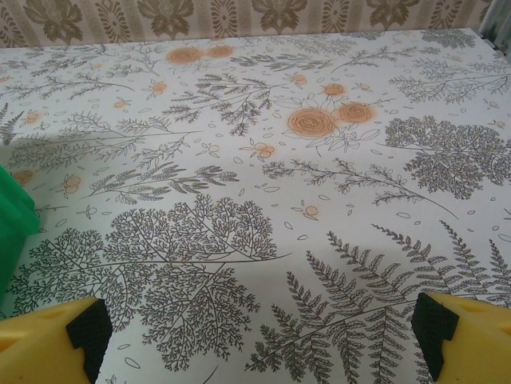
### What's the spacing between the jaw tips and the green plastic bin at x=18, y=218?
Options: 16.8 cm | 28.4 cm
16.8 cm

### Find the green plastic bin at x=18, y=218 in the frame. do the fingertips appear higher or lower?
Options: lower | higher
lower

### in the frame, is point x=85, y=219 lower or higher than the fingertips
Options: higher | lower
higher

